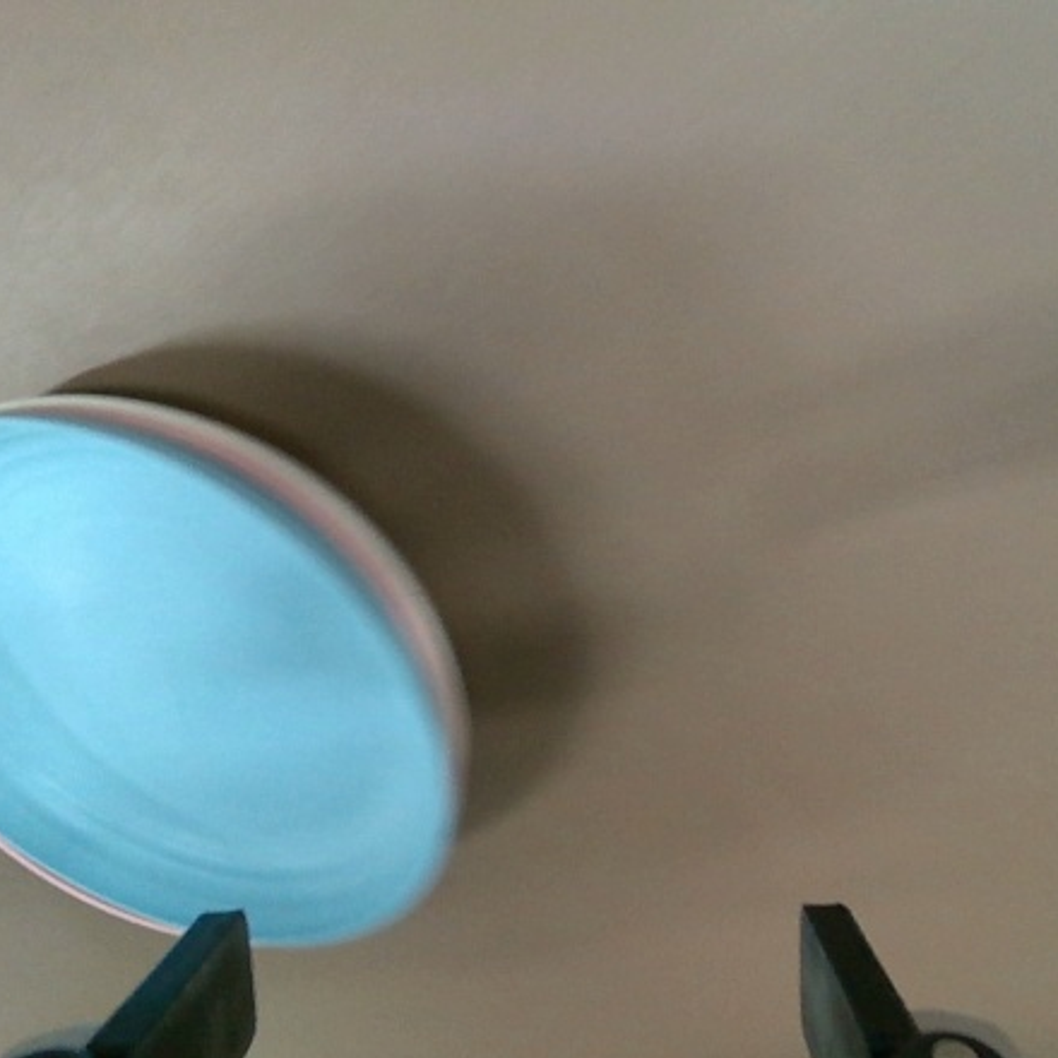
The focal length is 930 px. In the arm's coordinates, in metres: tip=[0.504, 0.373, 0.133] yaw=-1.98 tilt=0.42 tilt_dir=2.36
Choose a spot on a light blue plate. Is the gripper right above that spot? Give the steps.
Light blue plate: at (131, 688)
Where the gripper would land: (620, 566)
Gap right in the image ≈ -0.160 m
Gap up in the image ≈ -0.044 m
Image right, in the arm's axes = (cos(yaw), sin(yaw)) = (cos(-1.98), sin(-1.98)) = (-0.398, -0.917)
Image up, in the arm's axes = (-sin(yaw), cos(yaw)) = (0.917, -0.398)
Move = gap right * image right + gap up * image up = -0.160 * (-0.398, -0.917) + (-0.044) * (0.917, -0.398) = (0.023, 0.164) m
New position = tip + move = (0.504, 0.373) + (0.023, 0.164) = (0.527, 0.537) m
Distance to move = sqrt(0.023^2 + 0.164^2) = 0.166 m
Lined up (within 0.02 m)? 0.166 >= 0.02, so no
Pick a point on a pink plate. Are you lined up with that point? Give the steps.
Pink plate: at (390, 573)
Where the gripper would land: (620, 566)
Gap right in the image ≈ -0.061 m
Gap up in the image ≈ 0.008 m
Image right, in the arm's axes = (cos(yaw), sin(yaw)) = (cos(-1.98), sin(-1.98)) = (-0.398, -0.917)
Image up, in the arm's axes = (-sin(yaw), cos(yaw)) = (0.917, -0.398)
Move = gap right * image right + gap up * image up = -0.061 * (-0.398, -0.917) + 0.008 * (0.917, -0.398) = (0.032, 0.053) m
New position = tip + move = (0.504, 0.373) + (0.032, 0.053) = (0.536, 0.426) m
Distance to move = sqrt(0.032^2 + 0.053^2) = 0.062 m
Lined up (within 0.02 m)? 0.062 >= 0.02, so no
